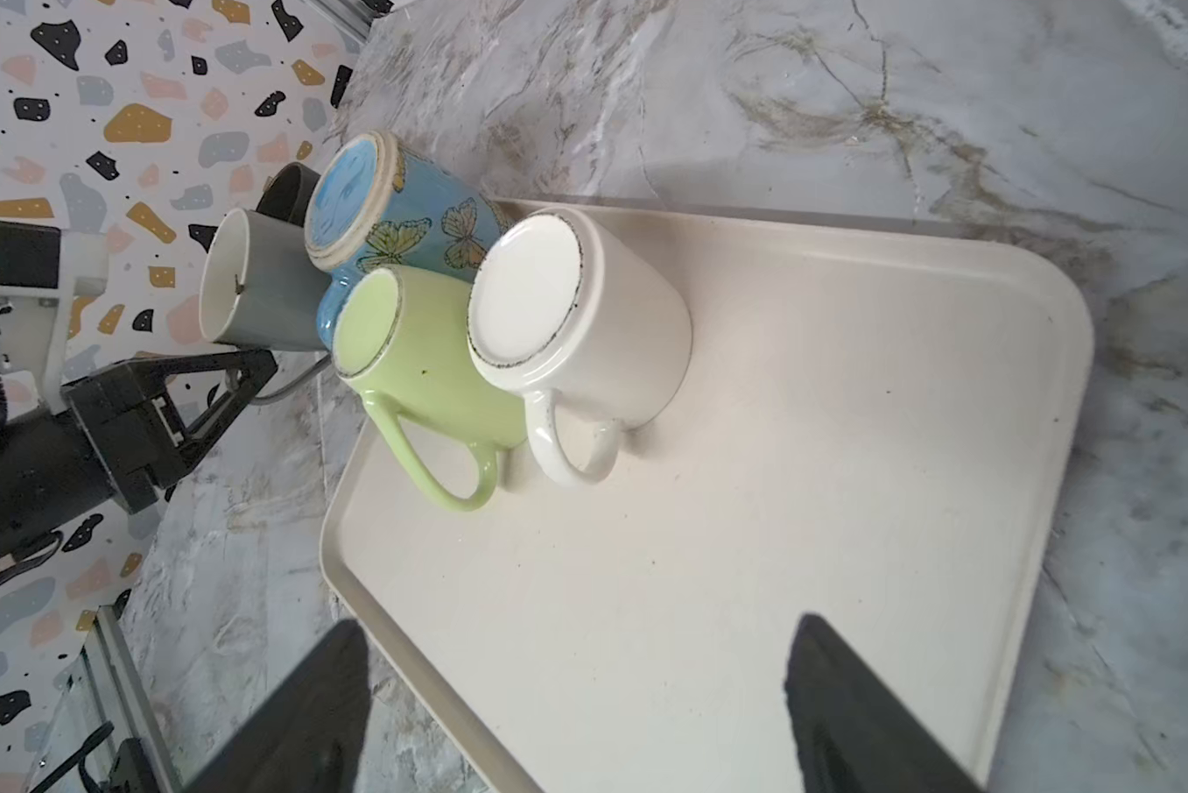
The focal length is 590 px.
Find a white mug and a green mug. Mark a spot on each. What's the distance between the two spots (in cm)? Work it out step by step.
White mug: pixel (576, 314), depth ≈ 23.6 cm
Green mug: pixel (401, 332), depth ≈ 27.5 cm
Offset in the image plane ≈ 8.2 cm
Depth offset = 27.5 - 23.6 = 3.9 cm
Distance = sqrt(offset in the image plane^2 + depth offset^2) = sqrt(8.2^2 + 3.9^2) = 9.1 cm
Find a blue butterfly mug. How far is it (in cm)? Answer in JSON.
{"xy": [390, 212], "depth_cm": 31.3}
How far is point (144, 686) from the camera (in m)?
0.53
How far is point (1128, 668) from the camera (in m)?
0.17
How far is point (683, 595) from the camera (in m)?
0.25
